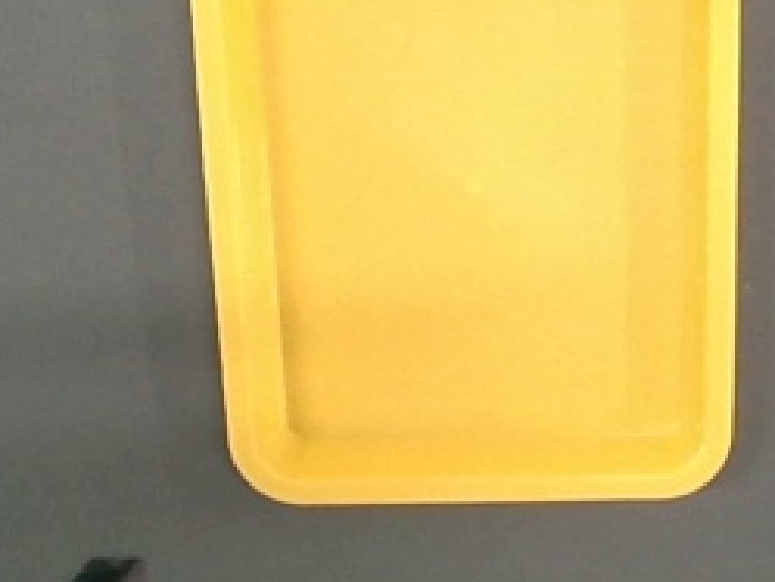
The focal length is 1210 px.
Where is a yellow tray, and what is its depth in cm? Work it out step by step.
Pixel: (471, 60)
Edges: (207, 183), (733, 175)
Span in the image = √((733 - 207)² + (183 - 175)²) = 526 px
Actual span ≈ 26.6 cm
Distance from the camera = focal length · actual span / span in the image = 1210 · 26.6 / 526 = 61.2 cm
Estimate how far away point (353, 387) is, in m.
0.658
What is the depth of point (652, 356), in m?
0.653
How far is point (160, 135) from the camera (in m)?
0.630
